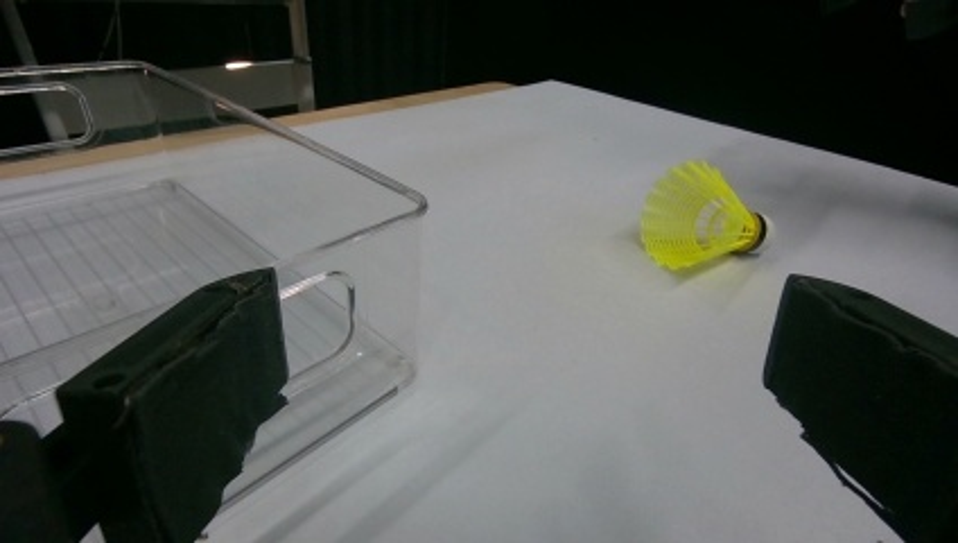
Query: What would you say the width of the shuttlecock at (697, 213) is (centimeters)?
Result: Looks like 6.4 cm.
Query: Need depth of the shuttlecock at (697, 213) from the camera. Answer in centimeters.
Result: The shuttlecock at (697, 213) sits about 29.3 cm away.
